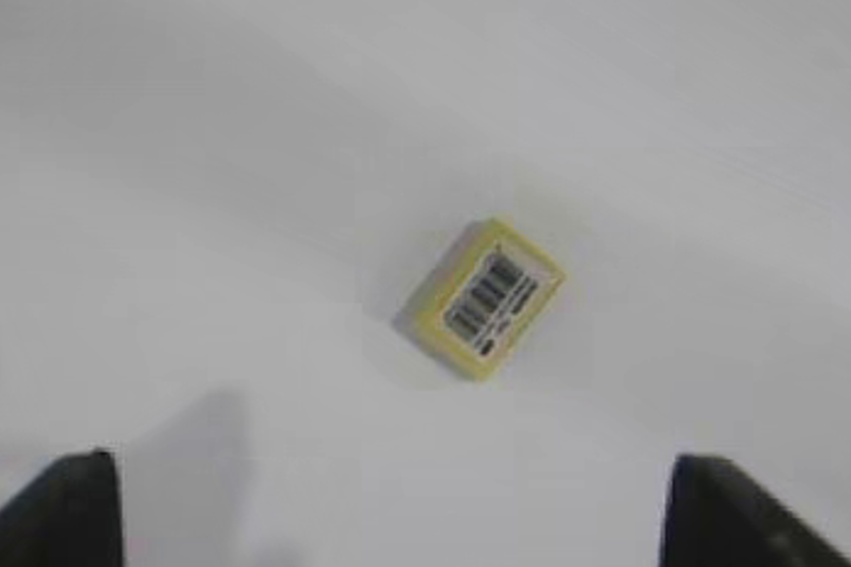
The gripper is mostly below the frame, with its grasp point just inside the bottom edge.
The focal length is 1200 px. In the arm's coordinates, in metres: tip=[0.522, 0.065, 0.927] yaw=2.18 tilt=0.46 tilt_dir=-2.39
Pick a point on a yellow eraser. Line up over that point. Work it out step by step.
Yellow eraser: at (495, 282)
Going straight down, the gripper lands at: (422, 422)
Gap right in the picture ≈ 0.016 m
Gap up in the picture ≈ 0.032 m
Picture right, in the arm's axes = (cos(yaw), sin(yaw)) = (cos(2.18), sin(2.18)) = (-0.572, 0.820)
Picture up, in the arm's axes = (-sin(yaw), cos(yaw)) = (-0.820, -0.572)
Move = gap right * picture right + gap up * picture up = 0.016 * (-0.572, 0.820) + 0.032 * (-0.820, -0.572) = (-0.035, -0.005) m
New position = tip + move = (0.522, 0.065) + (-0.035, -0.005) = (0.487, 0.060) m
Length of the move = sqrt((-0.035)^2 + (-0.005)^2) = 0.035 m
Lined up before the move (within 0.02 m)? 0.035 >= 0.02, so no
